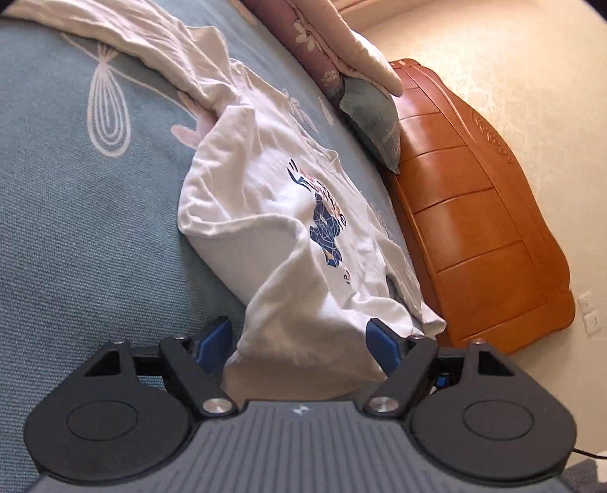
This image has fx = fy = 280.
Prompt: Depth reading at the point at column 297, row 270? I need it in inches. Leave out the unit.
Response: 5.2

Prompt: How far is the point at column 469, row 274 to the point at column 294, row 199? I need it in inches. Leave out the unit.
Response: 33.5

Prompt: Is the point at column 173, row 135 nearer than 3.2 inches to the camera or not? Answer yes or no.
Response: No.

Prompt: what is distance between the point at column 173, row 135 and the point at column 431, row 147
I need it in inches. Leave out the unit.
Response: 48.8

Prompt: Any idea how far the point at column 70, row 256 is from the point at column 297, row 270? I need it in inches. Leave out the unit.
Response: 4.1

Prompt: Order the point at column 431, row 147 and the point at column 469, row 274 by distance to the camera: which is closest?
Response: point at column 469, row 274

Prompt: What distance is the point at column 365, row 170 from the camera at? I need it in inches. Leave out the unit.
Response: 33.9

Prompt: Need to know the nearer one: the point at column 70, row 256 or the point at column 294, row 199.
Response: point at column 70, row 256

